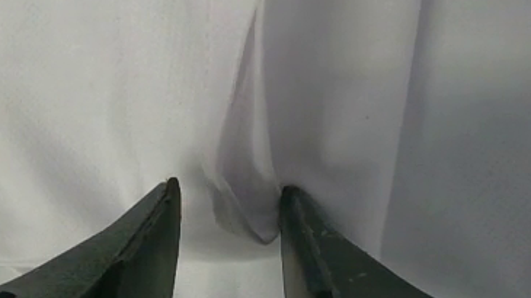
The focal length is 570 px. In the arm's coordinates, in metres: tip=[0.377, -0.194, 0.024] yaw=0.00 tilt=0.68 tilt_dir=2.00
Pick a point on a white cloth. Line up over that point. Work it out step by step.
White cloth: pixel (207, 16)
Where the gripper would land: (230, 197)
Gap right in the image ≈ -0.004 m
Gap up in the image ≈ 0.047 m
Image right, in the arm's axes = (cos(yaw), sin(yaw)) = (cos(0.00), sin(0.00)) = (1.000, 0.000)
Image up, in the arm's axes = (-sin(yaw), cos(yaw)) = (0.000, 1.000)
Move = gap right × image right + gap up × image up = -0.004 × (1.000, 0.000) + 0.047 × (0.000, 1.000) = (-0.004, 0.047) m
New position = tip + move = (0.377, -0.194) + (-0.004, 0.047) = (0.373, -0.147) m
Length of the move = √((-0.004)² + 0.047²) = 0.047 m
Lined up before moving (within 0.02 m)? 0.047 ≥ 0.02, so no
